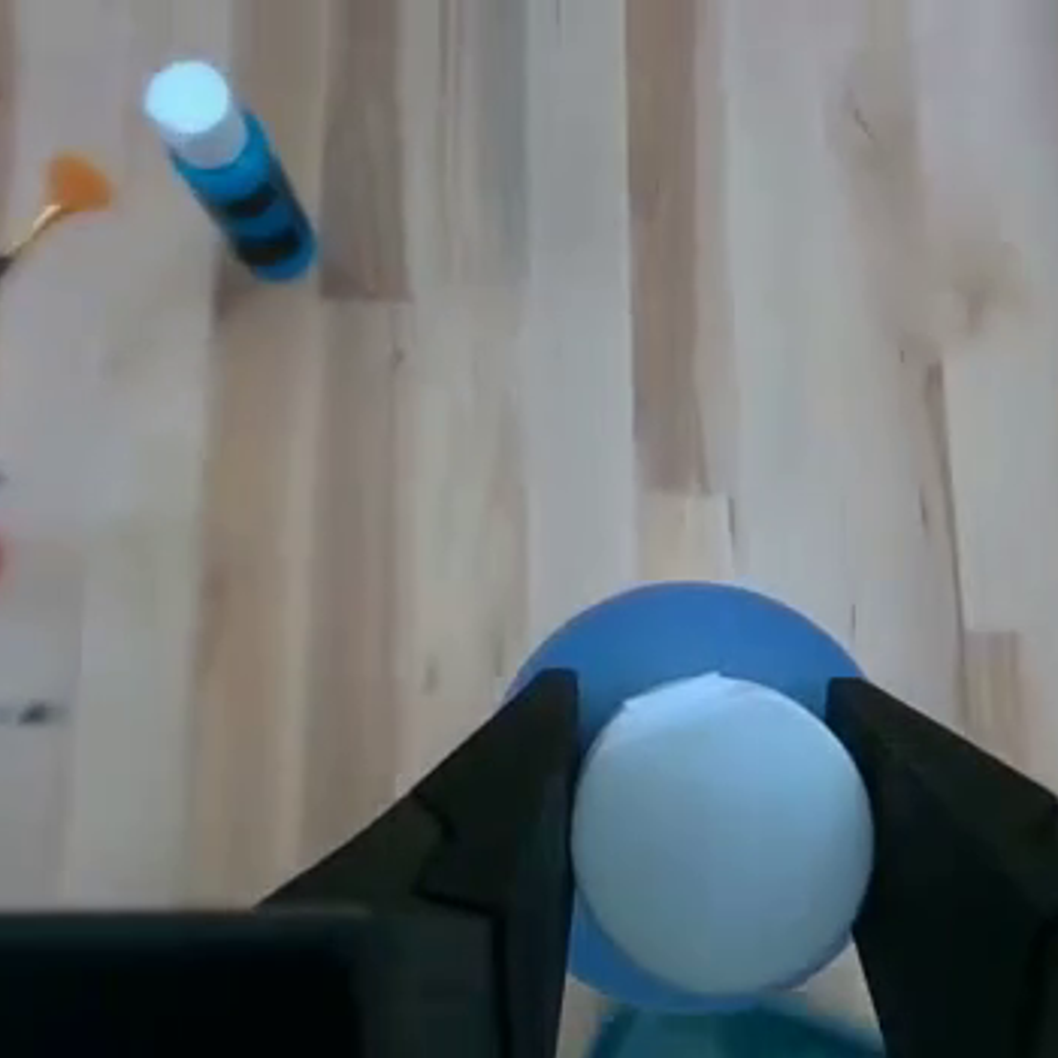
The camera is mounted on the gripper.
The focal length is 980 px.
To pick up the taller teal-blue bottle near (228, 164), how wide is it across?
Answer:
31 mm
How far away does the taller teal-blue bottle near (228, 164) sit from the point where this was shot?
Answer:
332 mm
